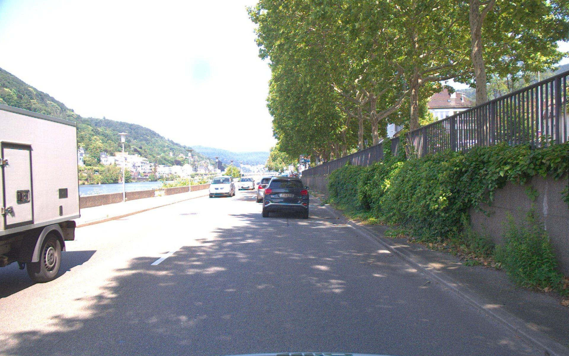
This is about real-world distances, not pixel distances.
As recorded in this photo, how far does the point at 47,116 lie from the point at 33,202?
126cm

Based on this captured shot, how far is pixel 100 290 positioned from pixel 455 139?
760cm

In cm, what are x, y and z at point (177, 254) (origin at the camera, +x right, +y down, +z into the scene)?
(-221, 149, 944)

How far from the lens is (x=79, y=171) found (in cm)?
821

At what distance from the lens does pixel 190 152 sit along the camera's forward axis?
49830mm

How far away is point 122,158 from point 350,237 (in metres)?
20.4

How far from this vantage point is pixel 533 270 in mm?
5995

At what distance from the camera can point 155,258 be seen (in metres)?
9.02

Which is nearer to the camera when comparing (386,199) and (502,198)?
(502,198)

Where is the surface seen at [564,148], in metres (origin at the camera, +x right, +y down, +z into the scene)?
(3.34, -0.31, 5.79)

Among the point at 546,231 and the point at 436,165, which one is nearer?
the point at 546,231

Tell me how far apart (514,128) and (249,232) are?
770 centimetres

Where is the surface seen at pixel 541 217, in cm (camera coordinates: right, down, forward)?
(346, 54, 655)

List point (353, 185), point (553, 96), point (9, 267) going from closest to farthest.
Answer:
point (9, 267) < point (553, 96) < point (353, 185)

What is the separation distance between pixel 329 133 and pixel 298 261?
42342mm

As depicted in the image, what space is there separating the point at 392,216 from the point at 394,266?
5.35 meters

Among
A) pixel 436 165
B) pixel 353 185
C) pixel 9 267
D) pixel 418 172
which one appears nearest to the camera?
pixel 9 267

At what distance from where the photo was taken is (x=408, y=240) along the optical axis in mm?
10698

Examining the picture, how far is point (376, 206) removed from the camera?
15660mm

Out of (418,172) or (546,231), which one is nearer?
(546,231)

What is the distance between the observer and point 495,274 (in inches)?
274

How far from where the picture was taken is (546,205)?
21.4ft

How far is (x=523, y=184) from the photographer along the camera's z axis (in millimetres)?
6812
